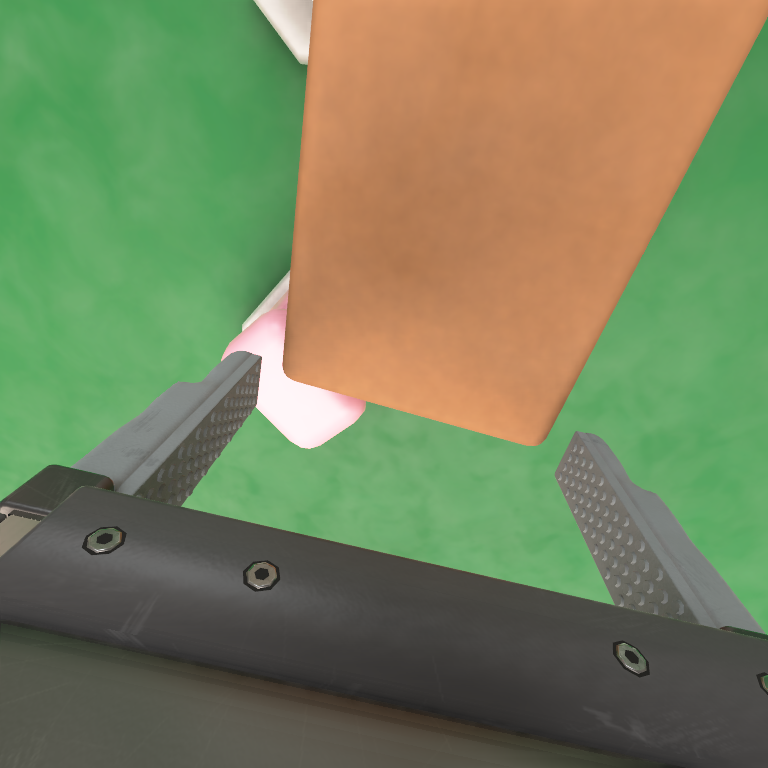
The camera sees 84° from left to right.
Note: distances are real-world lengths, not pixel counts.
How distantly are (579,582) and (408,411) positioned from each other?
1.037ft

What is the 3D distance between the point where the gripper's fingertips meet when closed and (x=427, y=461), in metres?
0.187

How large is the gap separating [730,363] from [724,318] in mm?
32

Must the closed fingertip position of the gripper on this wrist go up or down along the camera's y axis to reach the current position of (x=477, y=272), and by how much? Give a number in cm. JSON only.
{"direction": "up", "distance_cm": 4.4}

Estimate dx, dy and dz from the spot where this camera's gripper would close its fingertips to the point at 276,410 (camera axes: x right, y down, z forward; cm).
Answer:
(-6.9, 0.3, 8.0)

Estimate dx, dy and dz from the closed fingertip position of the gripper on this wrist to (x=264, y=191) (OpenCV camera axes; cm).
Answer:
(-8.2, -12.7, 10.4)

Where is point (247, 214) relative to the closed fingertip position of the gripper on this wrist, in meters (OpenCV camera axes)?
(-0.095, -0.116, 0.111)

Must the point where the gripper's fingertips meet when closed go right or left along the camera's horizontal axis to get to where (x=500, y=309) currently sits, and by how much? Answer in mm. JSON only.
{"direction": "right", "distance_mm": 24}

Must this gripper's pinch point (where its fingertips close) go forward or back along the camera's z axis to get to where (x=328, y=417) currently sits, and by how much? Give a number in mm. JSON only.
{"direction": "forward", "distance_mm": 78}

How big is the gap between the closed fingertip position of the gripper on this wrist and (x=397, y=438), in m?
0.175

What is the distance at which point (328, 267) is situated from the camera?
13.2cm

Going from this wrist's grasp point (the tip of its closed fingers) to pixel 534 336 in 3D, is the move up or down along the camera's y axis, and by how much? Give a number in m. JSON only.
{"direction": "up", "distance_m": 0.026}

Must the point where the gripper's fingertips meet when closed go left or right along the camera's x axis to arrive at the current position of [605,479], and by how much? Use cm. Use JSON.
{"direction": "right", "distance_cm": 5.4}

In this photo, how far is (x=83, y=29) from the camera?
0.751 feet

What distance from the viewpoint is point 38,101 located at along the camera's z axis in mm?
247

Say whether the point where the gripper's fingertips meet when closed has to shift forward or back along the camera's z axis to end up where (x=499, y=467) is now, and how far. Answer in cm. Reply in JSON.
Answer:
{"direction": "forward", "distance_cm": 17.5}

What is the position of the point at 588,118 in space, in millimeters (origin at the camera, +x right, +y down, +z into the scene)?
(49, -63, 101)

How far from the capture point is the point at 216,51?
0.745 feet

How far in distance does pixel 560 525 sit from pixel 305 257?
1.024ft

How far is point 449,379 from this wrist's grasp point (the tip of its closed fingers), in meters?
0.020
